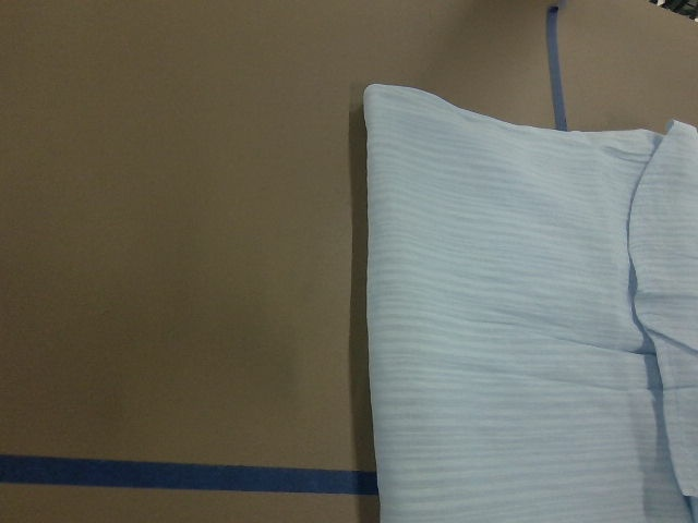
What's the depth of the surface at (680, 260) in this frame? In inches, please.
13.7 in.
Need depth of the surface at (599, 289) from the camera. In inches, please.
12.5 in.
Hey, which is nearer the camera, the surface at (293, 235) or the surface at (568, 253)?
The surface at (293, 235).
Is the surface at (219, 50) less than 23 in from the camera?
Yes.
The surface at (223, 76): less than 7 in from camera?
No.
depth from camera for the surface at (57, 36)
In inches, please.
10.0 in.
